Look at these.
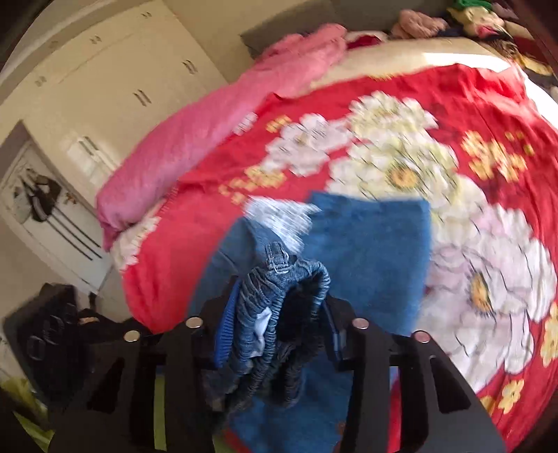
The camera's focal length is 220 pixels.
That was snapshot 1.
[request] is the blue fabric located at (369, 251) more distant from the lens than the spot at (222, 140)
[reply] No.
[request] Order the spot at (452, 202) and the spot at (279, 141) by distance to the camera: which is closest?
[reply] The spot at (452, 202).
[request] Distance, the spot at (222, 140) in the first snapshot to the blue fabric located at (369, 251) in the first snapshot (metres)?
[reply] About 0.594 m.
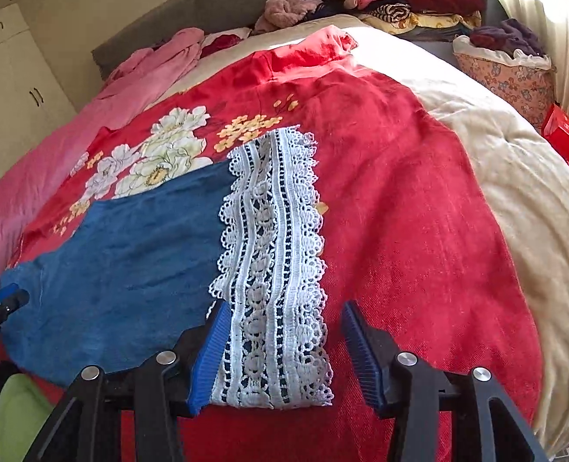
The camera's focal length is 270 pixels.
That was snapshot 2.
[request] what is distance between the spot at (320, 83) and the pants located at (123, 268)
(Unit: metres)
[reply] About 0.319 m.
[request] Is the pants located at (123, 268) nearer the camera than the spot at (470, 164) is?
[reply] No.
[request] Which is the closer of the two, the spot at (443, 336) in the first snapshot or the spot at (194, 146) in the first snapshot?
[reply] The spot at (443, 336) in the first snapshot.
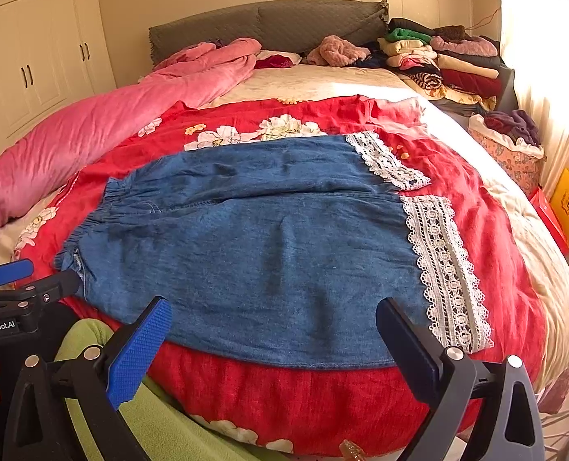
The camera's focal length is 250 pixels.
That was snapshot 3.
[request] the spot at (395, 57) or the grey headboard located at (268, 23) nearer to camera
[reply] The spot at (395, 57).
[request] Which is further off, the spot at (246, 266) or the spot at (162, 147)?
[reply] The spot at (162, 147).
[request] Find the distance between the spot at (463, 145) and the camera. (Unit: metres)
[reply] About 0.466 m.
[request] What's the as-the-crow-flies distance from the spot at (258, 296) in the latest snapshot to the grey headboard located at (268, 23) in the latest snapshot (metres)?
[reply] About 2.202 m.
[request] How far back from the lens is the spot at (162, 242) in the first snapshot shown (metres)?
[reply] About 0.381 m.
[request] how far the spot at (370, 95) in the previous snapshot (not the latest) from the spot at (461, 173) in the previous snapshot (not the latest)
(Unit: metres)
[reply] About 0.137 m.
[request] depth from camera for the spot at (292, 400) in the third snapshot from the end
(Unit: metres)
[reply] About 0.108 m.
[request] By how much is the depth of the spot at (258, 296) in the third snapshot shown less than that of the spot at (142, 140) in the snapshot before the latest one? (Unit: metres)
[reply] 0.222 m.
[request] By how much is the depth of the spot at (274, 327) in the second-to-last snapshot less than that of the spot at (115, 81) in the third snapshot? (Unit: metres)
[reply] 1.965 m.
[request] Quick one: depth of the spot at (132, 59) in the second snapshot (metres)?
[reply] About 1.064 m.
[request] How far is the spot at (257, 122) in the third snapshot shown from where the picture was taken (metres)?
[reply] About 0.523 m.
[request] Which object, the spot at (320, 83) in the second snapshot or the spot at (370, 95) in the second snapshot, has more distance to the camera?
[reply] The spot at (320, 83) in the second snapshot.
